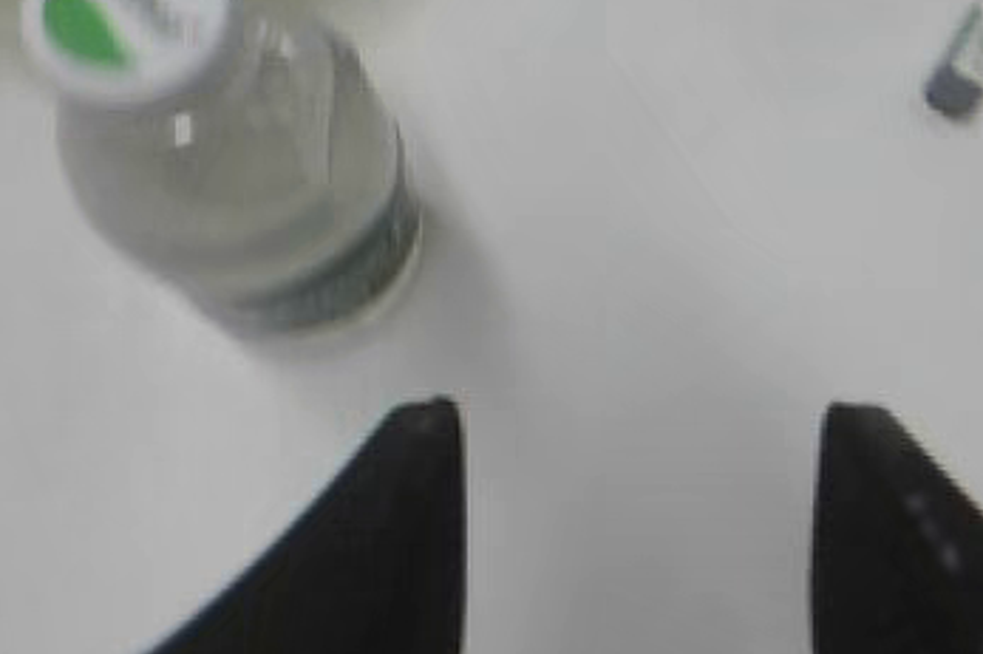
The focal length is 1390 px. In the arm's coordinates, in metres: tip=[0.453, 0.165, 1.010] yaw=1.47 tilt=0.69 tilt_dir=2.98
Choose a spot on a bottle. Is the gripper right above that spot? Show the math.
Bottle: pixel (242, 171)
Where the gripper would land: (565, 579)
Error right in the picture: about -0.062 m
Error up in the picture: about 0.067 m
Picture right, in the arm's axes = (cos(yaw), sin(yaw)) = (cos(1.47), sin(1.47)) = (0.101, 0.995)
Picture up, in the arm's axes = (-sin(yaw), cos(yaw)) = (-0.995, 0.101)
Move = error right * picture right + error up * picture up = -0.062 * (0.101, 0.995) + 0.067 * (-0.995, 0.101) = (-0.073, -0.055) m
New position = tip + move = (0.453, 0.165) + (-0.073, -0.055) = (0.380, 0.110) m
Length of the move = sqrt((-0.073)^2 + (-0.055)^2) = 0.091 m
Lined up (within 0.02 m)? 0.091 >= 0.02, so no
